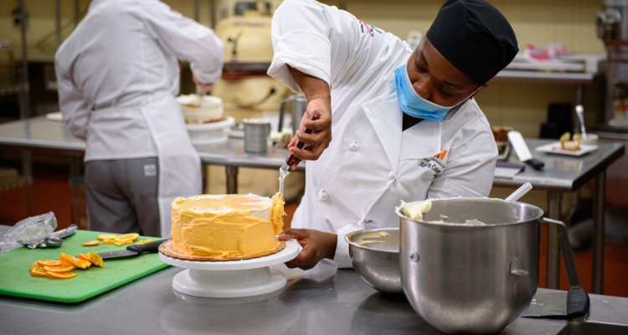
Operator: The cake on white stand @ [231, 275] is how far from the blue face mask @ [418, 100]?
1: 0.60 metres
2: 0.09 metres
3: 0.17 metres
4: 0.32 metres
Robot: 1
Operator: Which one is closer to the lens, the large metal bowl @ [377, 258] or the blue face mask, in this image?
1: the blue face mask
2: the large metal bowl
Robot: 2
Operator: Tell me the distance from the viewpoint to the cake on white stand @ [231, 275].
1: 1.98 metres
2: 1.08 metres
3: 0.59 metres
Robot: 1
Operator: What's the z-distance of the orange frosted cake @ [226, 225] from the camera?
1: 11.39 metres
2: 1.93 metres
3: 3.49 metres
4: 6.30 metres
Robot: 2
Operator: What's the depth of the surface at [390, 208] in this frame?
1: 0.52 metres
2: 1.09 metres
3: 2.29 metres
Robot: 3
Operator: The surface at [470, 3]: more than 3 metres from the lens or not?
1: No
2: Yes
Robot: 1
